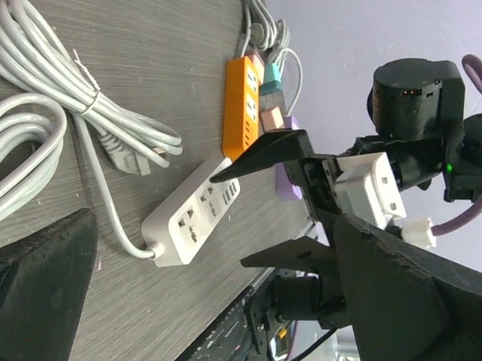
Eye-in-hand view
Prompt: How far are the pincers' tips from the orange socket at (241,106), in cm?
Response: Around 40.7 centimeters

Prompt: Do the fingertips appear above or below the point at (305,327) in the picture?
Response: Above

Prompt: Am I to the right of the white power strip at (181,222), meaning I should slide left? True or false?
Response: True

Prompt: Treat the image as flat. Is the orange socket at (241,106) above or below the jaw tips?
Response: Above

